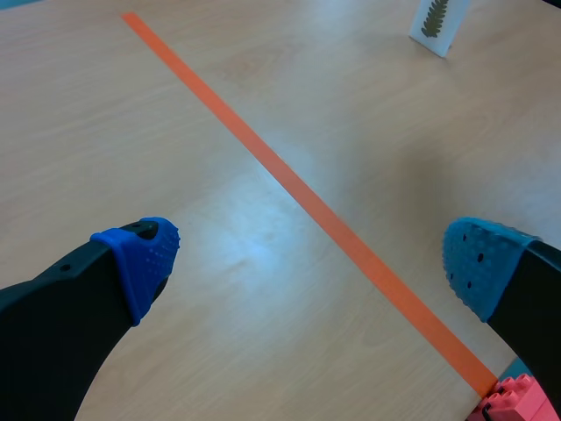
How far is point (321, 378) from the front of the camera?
0.772ft

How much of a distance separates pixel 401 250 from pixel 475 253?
0.671 ft

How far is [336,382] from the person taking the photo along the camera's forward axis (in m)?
0.234

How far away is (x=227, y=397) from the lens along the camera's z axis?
226 millimetres

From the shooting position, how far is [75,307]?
71 mm

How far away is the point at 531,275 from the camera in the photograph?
7.6 centimetres

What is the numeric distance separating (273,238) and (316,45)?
0.926ft

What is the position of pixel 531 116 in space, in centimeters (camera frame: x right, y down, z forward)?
(28.2, -11.5, 38.7)

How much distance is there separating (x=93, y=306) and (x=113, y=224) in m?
0.234

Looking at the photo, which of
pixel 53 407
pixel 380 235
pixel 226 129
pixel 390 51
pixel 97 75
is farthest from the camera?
pixel 390 51

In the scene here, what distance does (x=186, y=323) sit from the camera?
24.9 cm

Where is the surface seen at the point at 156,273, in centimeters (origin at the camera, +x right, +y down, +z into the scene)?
(-3.6, 1.6, 9.7)

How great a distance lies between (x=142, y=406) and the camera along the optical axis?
22.0cm

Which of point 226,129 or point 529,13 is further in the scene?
point 529,13

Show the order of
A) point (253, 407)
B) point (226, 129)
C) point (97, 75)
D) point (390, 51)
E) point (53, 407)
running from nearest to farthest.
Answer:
point (53, 407) < point (253, 407) < point (226, 129) < point (97, 75) < point (390, 51)

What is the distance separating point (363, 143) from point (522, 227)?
165mm

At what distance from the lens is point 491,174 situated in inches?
13.33

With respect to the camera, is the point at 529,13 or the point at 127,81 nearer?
the point at 127,81

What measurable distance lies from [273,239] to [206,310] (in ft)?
0.256

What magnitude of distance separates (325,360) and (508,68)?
43.0cm

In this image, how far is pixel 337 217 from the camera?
0.993 ft

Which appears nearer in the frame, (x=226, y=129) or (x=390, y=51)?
(x=226, y=129)

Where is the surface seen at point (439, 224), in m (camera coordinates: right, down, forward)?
(0.139, 0.007, 0.305)
